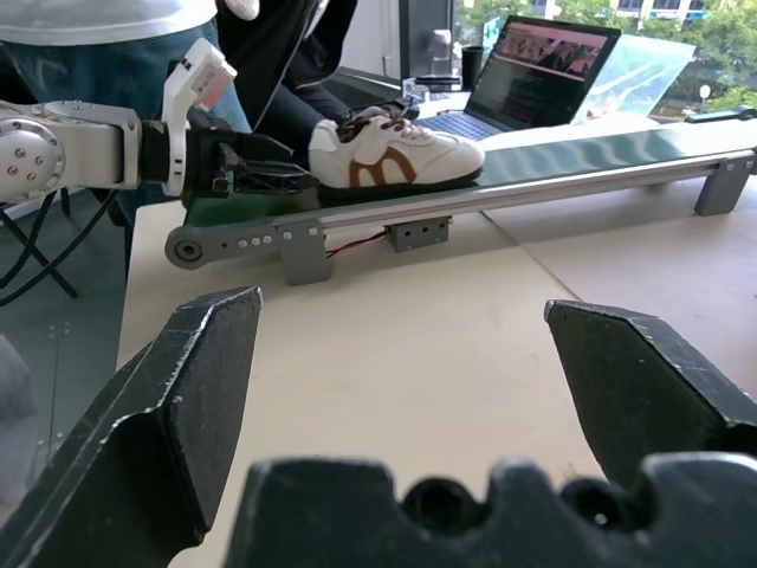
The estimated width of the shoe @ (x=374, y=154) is 0.067 m.
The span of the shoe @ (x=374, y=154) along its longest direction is 0.148 m.
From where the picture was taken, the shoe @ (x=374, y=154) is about 0.395 m away.
